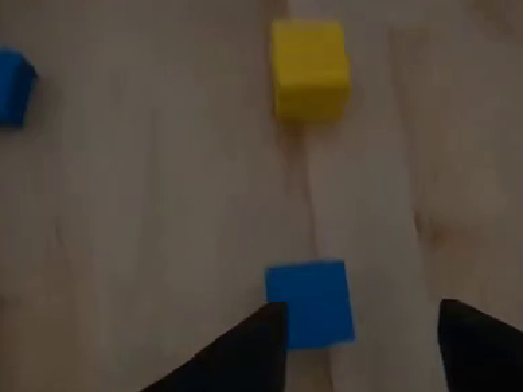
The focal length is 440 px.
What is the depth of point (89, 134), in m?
0.189
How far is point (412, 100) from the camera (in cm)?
21.2
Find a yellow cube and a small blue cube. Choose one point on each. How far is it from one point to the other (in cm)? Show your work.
Yellow cube: pixel (311, 68), depth ≈ 17.4 cm
Small blue cube: pixel (311, 303), depth ≈ 15.6 cm
Gap in the image plane ≈ 9.2 cm
Depth gap = 17.4 - 15.6 = 1.8 cm
Distance = √(gap in the image plane² + depth gap²) = √(9.2² + 1.8²) = 9.4 cm
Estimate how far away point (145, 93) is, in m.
0.196
